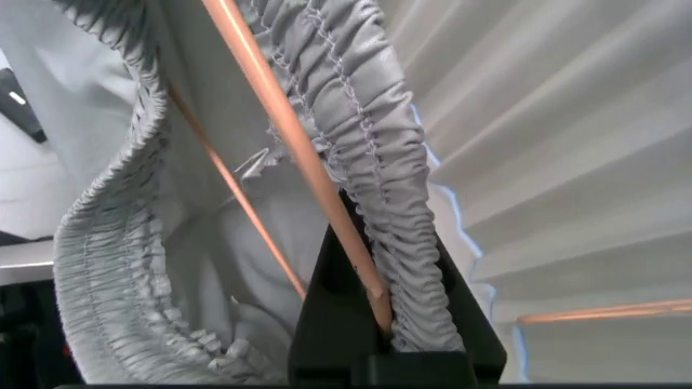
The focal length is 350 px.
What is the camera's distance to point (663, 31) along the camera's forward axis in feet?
2.48

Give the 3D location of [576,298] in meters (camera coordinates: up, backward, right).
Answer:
(-0.315, -1.034, 0.691)

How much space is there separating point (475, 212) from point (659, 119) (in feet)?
2.08

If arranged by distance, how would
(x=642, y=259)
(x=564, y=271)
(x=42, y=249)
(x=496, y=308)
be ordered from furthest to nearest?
(x=496, y=308)
(x=564, y=271)
(x=642, y=259)
(x=42, y=249)

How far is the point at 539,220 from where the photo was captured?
3.691ft

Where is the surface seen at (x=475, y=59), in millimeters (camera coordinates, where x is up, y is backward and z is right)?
(459, -1202, 448)

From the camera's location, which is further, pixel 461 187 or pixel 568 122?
pixel 461 187

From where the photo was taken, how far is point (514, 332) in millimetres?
1306

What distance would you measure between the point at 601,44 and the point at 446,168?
0.62 meters

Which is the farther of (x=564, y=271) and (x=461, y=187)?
(x=461, y=187)

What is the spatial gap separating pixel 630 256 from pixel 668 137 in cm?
31.0

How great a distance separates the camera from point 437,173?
139.3 cm

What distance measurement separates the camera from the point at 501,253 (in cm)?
127.4

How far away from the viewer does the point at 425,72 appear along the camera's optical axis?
137.6cm

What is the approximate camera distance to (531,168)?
3.639 ft

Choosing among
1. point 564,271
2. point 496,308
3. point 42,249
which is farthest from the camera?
point 496,308

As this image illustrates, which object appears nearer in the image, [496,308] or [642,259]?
[642,259]

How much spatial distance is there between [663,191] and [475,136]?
567mm

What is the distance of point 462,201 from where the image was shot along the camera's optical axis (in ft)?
4.59

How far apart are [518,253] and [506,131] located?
1.376ft

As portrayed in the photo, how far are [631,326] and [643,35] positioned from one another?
0.74 m

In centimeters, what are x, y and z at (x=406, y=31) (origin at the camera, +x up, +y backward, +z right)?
(66.8, -144.6, 25.2)

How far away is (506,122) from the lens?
1124 mm
